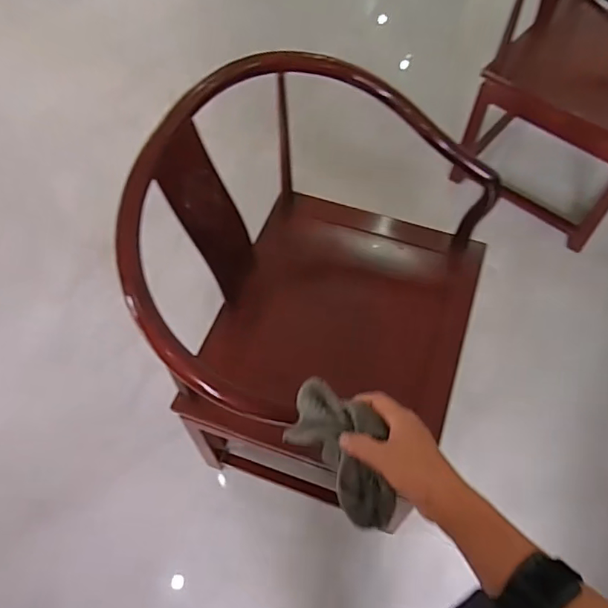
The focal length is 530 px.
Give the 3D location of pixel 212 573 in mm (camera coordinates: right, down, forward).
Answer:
(-220, 651, 1284)

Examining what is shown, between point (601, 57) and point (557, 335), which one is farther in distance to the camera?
point (557, 335)

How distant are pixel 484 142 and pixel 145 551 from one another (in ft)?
5.642

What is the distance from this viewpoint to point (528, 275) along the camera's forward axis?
1715 mm

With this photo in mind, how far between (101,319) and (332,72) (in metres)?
0.998

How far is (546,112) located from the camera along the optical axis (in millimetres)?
1605

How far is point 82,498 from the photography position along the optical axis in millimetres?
1393

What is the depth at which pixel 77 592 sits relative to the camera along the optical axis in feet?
4.312

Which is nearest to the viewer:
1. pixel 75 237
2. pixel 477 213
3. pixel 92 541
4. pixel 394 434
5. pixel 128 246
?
pixel 394 434

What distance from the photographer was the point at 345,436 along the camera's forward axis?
504 mm

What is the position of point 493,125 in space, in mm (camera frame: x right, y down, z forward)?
(688, -645, 1924)

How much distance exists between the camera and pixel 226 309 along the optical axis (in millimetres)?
1089

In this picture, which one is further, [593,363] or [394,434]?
[593,363]

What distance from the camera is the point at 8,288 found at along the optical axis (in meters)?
1.604

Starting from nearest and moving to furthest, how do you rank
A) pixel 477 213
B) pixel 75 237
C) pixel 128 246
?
pixel 128 246, pixel 477 213, pixel 75 237

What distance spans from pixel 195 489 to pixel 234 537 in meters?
0.152

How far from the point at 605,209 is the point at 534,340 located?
1.514 ft

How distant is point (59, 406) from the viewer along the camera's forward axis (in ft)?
4.725

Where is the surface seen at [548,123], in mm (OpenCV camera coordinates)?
(751, -554, 1634)

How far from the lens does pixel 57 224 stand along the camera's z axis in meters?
1.689

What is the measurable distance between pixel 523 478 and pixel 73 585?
47.51 inches

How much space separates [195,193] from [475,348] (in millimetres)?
1037
